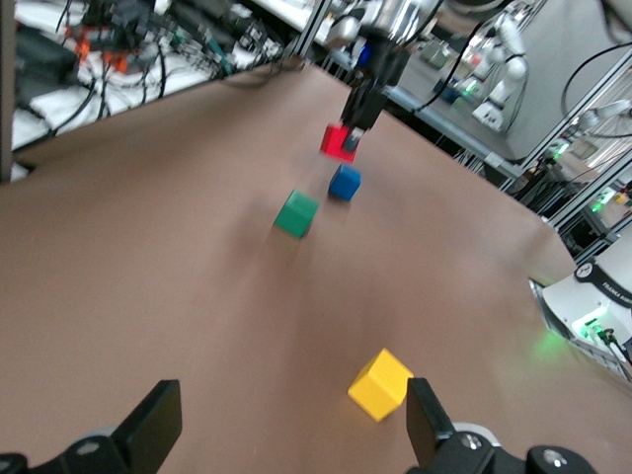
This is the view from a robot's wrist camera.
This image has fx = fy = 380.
Is the separation between the green cube and the tool tip below 0.6 m? (yes/no)

Yes.

